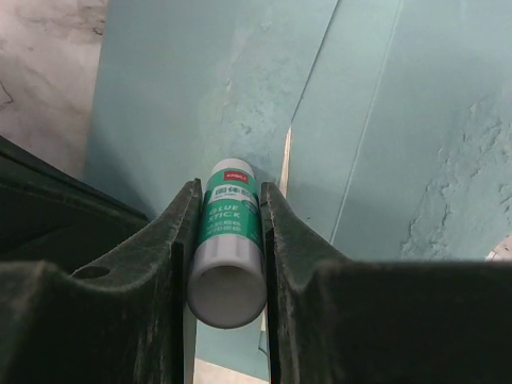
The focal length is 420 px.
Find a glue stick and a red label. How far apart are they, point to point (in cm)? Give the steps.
Glue stick: pixel (226, 283), depth ≈ 9.9 cm
Red label: pixel (229, 174), depth ≈ 14.5 cm
Gap across the image ≈ 2.2 cm
Depth gap = 14.5 − 9.9 = 4.6 cm
Straight-line distance = √(gap across the image² + depth gap²) = √(2.2² + 4.6²) = 5.1 cm
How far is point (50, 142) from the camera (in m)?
0.18
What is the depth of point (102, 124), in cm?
17.7
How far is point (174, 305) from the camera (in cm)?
8.8
